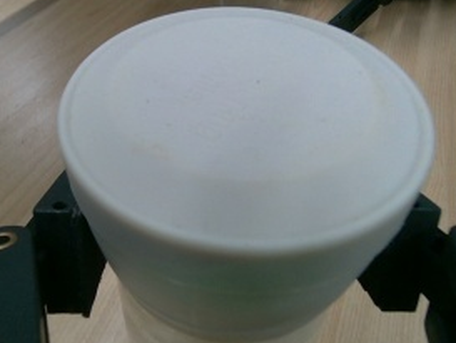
Input: Does a 31 millimeters opening suffice to grasp the white lid near (244,129) across its width? True or false?
Output: False.
Input: How far is the jar near (244,173) from the white lid near (244,129) in mm? Digits only.
Output: 9
Input: What distance separates the jar near (244,173) from the camera in mm? Digits only.
Output: 57
